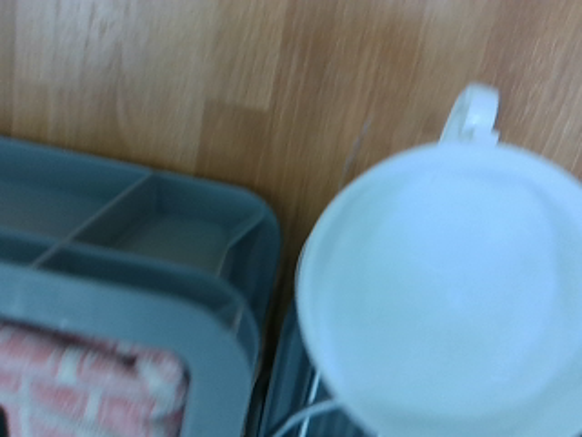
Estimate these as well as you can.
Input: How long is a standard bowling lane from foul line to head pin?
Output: It is 60 feet, or about 18.3 metres, long.
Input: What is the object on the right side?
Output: It is a white cup with a handle, seen from above.
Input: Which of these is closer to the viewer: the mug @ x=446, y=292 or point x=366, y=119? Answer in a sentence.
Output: The mug @ x=446, y=292 is the nearer one.
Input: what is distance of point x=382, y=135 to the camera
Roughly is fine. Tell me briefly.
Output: Somewhere near 239 mm.
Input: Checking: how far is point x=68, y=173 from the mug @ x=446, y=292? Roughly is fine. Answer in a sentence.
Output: They're about 178 mm apart.
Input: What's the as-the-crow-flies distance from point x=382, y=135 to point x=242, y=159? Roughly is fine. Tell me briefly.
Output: 62 mm
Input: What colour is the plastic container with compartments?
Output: Bluish grey
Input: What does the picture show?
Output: A blurry view from above shows a white cup beside grey plastic containers on a wooden surface, with a pink and white checked fabric item at the lower left.
